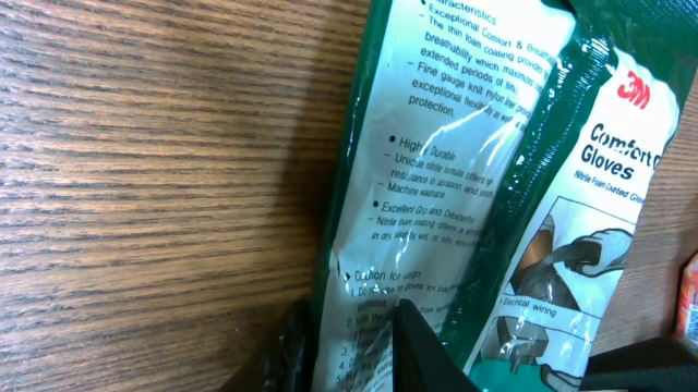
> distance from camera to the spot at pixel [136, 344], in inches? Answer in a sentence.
Relative to the camera, the spot at pixel [136, 344] sits at a depth of 3.2 inches.
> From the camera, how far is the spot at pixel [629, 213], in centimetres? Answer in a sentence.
The depth of the spot at pixel [629, 213] is 12.8 centimetres.
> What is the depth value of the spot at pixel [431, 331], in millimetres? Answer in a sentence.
From the lens, the spot at pixel [431, 331] is about 76 millimetres away.
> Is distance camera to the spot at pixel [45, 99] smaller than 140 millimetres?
yes
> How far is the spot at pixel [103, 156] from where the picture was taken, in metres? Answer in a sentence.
From where the picture was taken, the spot at pixel [103, 156] is about 0.069 metres away.
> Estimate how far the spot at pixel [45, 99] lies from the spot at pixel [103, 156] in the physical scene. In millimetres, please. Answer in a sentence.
Measured in 3D, the distance from the spot at pixel [103, 156] to the spot at pixel [45, 99] is 13 millimetres.
